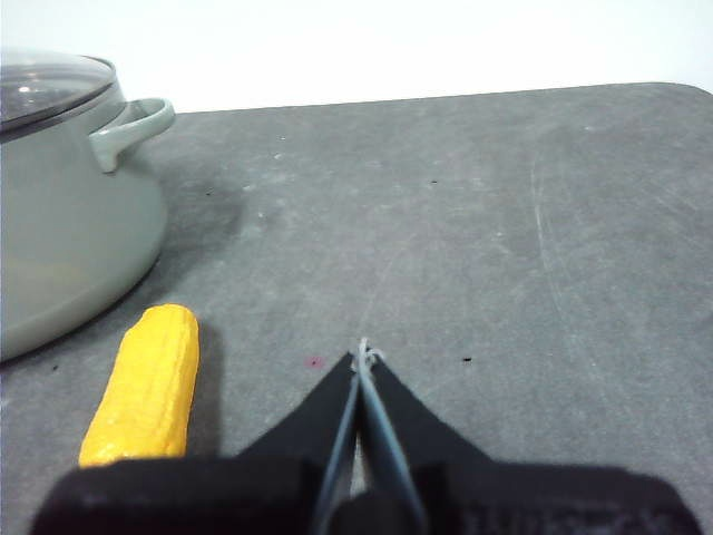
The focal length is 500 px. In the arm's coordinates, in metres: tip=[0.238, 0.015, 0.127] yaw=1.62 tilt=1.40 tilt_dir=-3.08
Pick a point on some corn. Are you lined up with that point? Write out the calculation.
Corn: at (146, 385)
Going straight down, the gripper lands: below the image
Error right in the image ~ -0.108 m
Error up in the image ~ 0.084 m
Image right, in the arm's axes = (cos(yaw), sin(yaw)) = (cos(1.62), sin(1.62)) = (-0.049, 0.999)
Image up, in the arm's axes = (-sin(yaw), cos(yaw)) = (-0.999, -0.049)
Move = error right * image right + error up * image up = -0.108 * (-0.049, 0.999) + 0.084 * (-0.999, -0.049) = (-0.079, -0.112) m
New position = tip + move = (0.238, 0.015) + (-0.079, -0.112) = (0.159, -0.097) m
Distance to move = sqrt((-0.079)**2 + (-0.112)**2) = 0.137 m
Lined up (within 0.02 m)? 0.137 >= 0.02, so no
